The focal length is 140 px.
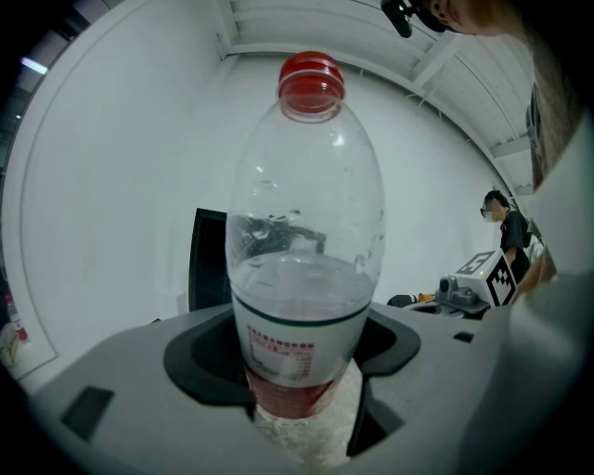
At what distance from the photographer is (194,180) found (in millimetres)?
826

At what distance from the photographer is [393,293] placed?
98.0cm

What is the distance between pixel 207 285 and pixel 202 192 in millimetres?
634

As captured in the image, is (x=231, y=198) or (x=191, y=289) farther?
(x=231, y=198)

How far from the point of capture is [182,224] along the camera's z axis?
32.46 inches

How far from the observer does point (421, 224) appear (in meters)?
0.998

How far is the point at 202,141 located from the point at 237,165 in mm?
366

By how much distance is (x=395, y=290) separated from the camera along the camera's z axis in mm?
981

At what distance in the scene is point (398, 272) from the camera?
3.192ft

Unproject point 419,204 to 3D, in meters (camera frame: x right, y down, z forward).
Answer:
(1.069, -0.285, 0.991)

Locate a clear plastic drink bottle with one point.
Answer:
[303, 240]

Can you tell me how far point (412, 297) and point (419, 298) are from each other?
0.070 meters

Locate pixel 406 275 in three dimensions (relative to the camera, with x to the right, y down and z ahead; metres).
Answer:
(0.914, 0.324, 0.988)

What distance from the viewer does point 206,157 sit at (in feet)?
2.735

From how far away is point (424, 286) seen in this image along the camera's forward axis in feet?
3.382

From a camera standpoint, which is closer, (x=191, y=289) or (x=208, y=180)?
(x=191, y=289)

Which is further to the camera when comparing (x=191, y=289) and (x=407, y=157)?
(x=407, y=157)

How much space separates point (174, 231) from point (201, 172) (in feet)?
1.532
